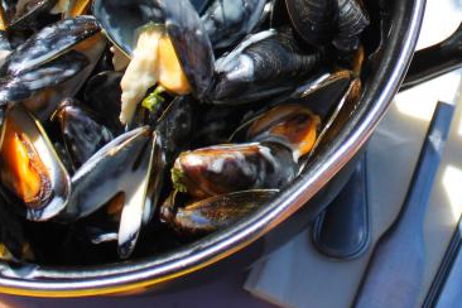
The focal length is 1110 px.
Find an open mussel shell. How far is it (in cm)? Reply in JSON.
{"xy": [116, 182], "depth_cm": 36.5}
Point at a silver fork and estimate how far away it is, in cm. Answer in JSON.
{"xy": [405, 235], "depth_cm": 40.2}
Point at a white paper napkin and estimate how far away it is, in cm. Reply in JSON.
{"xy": [450, 193], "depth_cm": 41.5}
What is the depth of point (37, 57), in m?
0.37
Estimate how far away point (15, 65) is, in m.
0.37
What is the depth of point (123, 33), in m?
0.38
